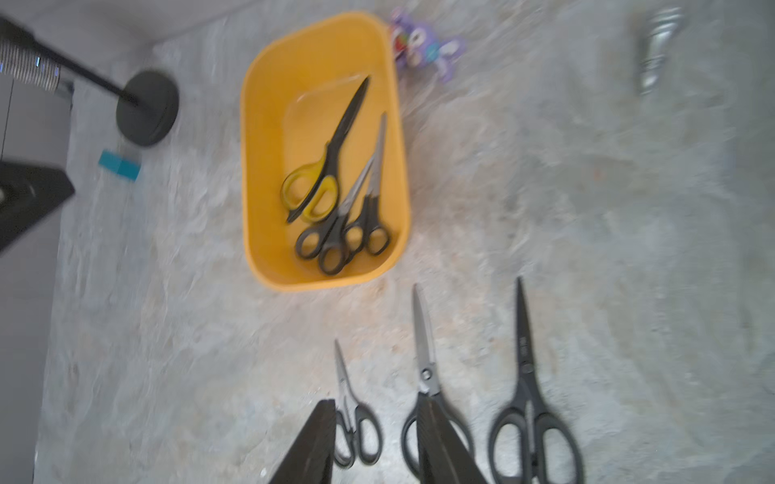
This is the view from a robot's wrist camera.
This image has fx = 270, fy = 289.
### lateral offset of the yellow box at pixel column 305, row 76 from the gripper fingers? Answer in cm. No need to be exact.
Left by 9 cm.

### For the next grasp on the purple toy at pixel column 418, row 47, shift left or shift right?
Right.

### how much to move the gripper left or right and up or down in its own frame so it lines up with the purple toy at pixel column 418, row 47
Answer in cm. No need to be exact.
Right by 4 cm / up by 14 cm.

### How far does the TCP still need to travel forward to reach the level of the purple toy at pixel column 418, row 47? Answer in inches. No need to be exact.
11 in.

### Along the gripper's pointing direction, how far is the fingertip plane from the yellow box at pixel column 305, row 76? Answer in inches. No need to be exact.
13 in.

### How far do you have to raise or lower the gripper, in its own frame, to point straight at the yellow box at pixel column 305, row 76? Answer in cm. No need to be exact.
Up by 12 cm.

